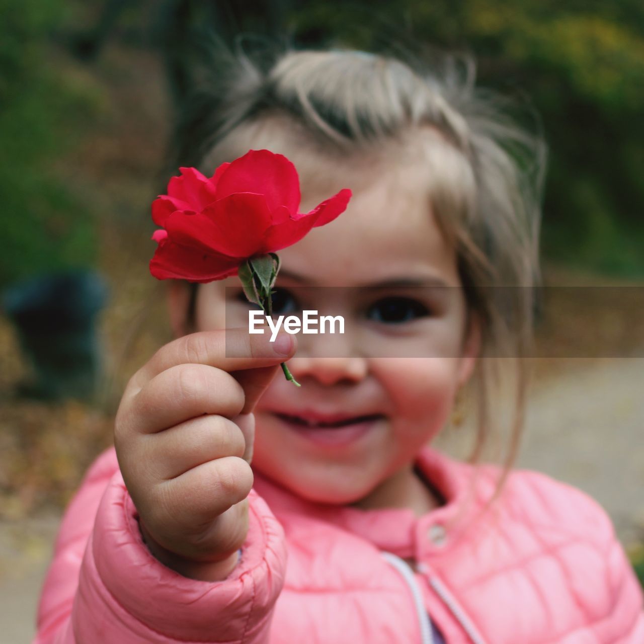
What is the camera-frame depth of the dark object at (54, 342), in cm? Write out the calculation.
Opposite edges: (55, 272), (55, 400)
Real size across the view ≈ 16.6 cm
Size in the image = 400 − 272 = 128 px
Focal length ≈ 1030 px
Distance from the camera = focal length × real size ÷ size in the image = 1030 × 16.6 ÷ 128 = 133.6 cm
